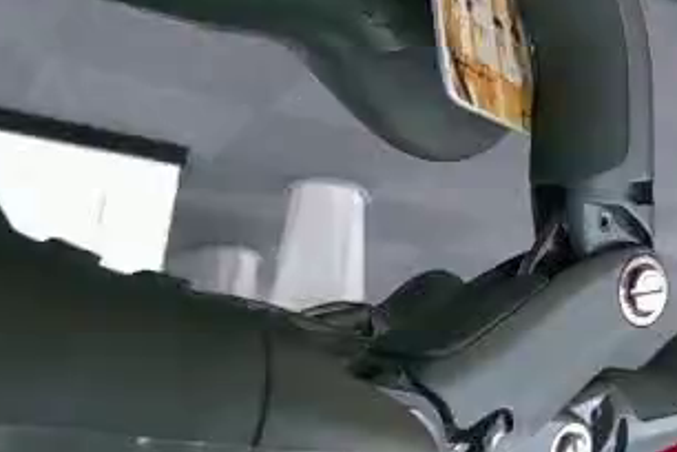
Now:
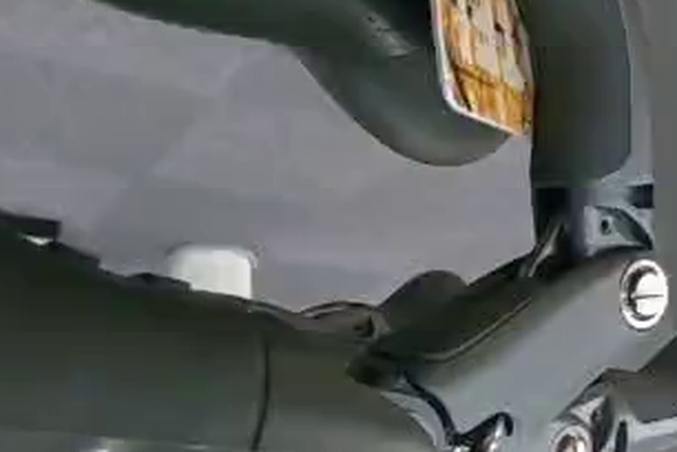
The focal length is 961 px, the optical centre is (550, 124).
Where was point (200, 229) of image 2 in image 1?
[319, 164]
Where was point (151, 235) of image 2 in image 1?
[273, 169]
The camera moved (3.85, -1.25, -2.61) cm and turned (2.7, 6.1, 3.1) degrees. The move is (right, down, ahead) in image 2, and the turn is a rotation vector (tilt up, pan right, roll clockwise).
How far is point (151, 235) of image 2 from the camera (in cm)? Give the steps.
Same point in image 1: (273, 169)
Lens distortion: small
Without the rotation = (273, 169) rotated by (-2.7, -6.1, -3.1) degrees = (161, 236)
Shift in x = 161 - 151 = 10 px
Pixels from centre = 161 - 550 = -389 px
Depth = (focal length * move right - pixels from centre * move ahead) / shift = (961 * 3.85 - (-389) * (-2.61)) / 10 = (3699.85 - 1015.29) / 10 = 2684.56 / 10 = 268.5 cm
